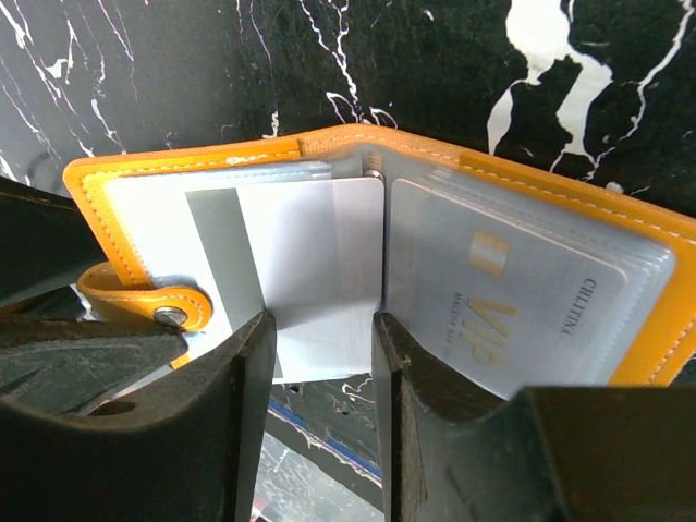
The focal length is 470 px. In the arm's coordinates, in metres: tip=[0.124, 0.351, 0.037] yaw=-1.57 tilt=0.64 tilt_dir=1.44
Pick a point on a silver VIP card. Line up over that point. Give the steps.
Silver VIP card: pixel (520, 294)
Spot straight below the gripper: (321, 321)
Offset right in the image ≈ 0.051 m
Offset up in the image ≈ 0.039 m
Image right, in the arm's axes = (cos(yaw), sin(yaw)) = (cos(-1.57), sin(-1.57)) = (0.001, -1.000)
Image up, in the arm's axes = (-sin(yaw), cos(yaw)) = (1.000, 0.001)
Move = offset right × image right + offset up × image up = 0.051 × (0.001, -1.000) + 0.039 × (1.000, 0.001) = (0.039, -0.051) m
Target = tip + move = (0.124, 0.351) + (0.039, -0.051) = (0.163, 0.300) m
Length of the move = √(0.039² + (-0.051)²) = 0.064 m
Lined up before the move (within 0.02 m)? 0.064 ≥ 0.02, so no
